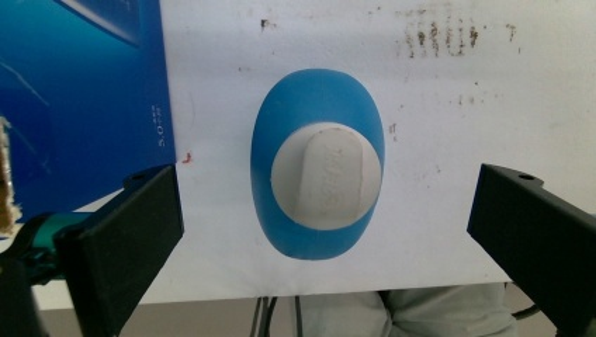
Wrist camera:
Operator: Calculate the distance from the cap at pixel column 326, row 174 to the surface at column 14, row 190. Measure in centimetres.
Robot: 12.1 centimetres
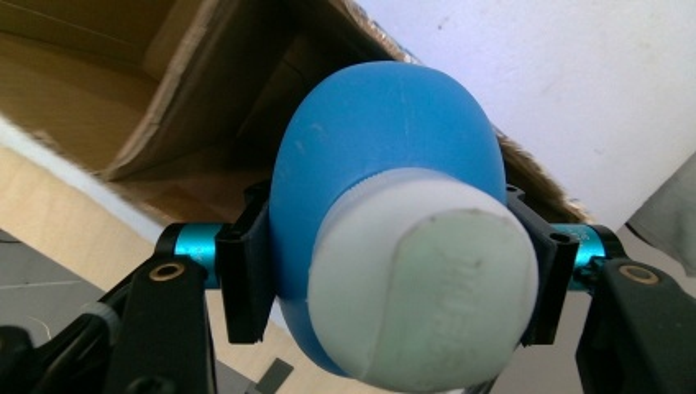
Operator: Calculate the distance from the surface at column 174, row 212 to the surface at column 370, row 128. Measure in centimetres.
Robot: 8.9 centimetres
